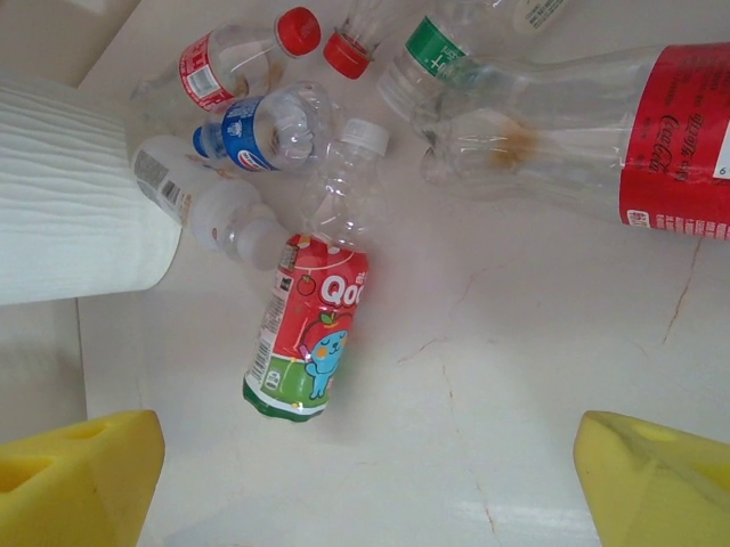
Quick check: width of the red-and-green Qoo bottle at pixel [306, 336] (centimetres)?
5.6

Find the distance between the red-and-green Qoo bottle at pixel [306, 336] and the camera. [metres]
0.290

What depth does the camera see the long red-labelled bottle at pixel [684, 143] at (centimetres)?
14.9

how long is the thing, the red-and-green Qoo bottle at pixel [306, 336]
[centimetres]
11.8

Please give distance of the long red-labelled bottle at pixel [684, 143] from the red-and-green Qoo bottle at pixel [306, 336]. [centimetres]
21.9

